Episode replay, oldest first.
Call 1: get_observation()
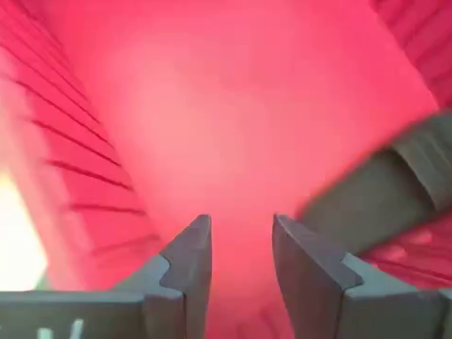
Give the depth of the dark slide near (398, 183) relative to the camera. Somewhere near 14 inches.
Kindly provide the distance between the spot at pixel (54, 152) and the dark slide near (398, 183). Around 14 inches, point to point.
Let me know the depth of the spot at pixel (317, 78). It's 16 inches away.
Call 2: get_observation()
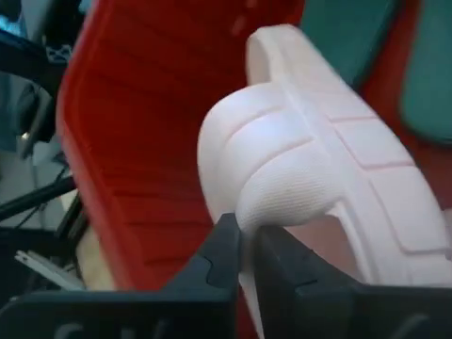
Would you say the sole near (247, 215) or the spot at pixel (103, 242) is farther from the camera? the spot at pixel (103, 242)
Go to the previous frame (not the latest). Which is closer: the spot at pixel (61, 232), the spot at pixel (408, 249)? The spot at pixel (61, 232), I think.
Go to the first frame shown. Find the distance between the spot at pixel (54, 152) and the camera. Close to 8 inches.
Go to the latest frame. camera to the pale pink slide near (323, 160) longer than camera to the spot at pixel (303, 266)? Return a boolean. True
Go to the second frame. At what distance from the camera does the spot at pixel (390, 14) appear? Roughly 11 inches.
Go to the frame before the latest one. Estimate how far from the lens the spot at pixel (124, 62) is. About 16 inches.
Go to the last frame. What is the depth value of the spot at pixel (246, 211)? Depth: 4 inches.
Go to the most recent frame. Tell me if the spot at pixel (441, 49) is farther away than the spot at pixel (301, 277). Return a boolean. True
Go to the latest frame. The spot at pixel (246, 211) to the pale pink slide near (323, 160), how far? Approximately 1 inch.
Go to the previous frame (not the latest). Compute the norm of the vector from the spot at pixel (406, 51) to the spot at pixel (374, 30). My estimate is 2 inches.
